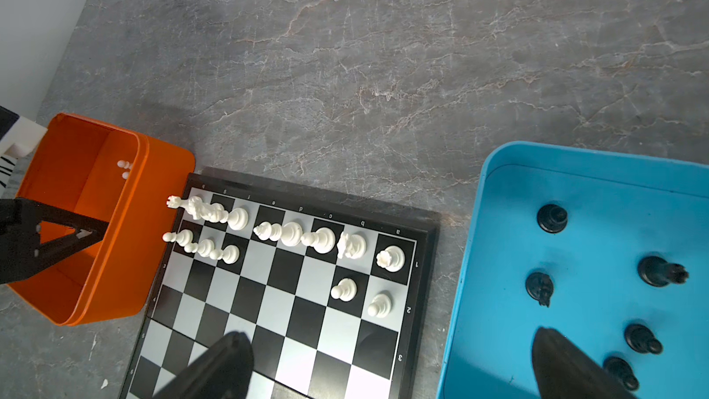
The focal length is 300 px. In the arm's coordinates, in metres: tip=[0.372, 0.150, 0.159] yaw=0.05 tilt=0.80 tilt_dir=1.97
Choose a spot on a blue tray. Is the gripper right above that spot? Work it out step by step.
Blue tray: at (707, 197)
Spot straight below the gripper: (449, 297)
Offset right in the image ≈ 0.168 m
Offset up in the image ≈ 0.062 m
Image right, in the arm's axes = (cos(yaw), sin(yaw)) = (cos(0.05), sin(0.05)) = (0.999, 0.050)
Image up, in the arm's axes = (-sin(yaw), cos(yaw)) = (-0.050, 0.999)
Move = offset right * image right + offset up * image up = 0.168 * (0.999, 0.050) + 0.062 * (-0.050, 0.999) = (0.165, 0.070) m
Goal = tip + move = (0.372, 0.150) + (0.165, 0.070) = (0.537, 0.220) m
Length of the move = sqrt(0.165^2 + 0.070^2) = 0.179 m
Lined up (within 0.02 m)? 0.179 >= 0.02, so no
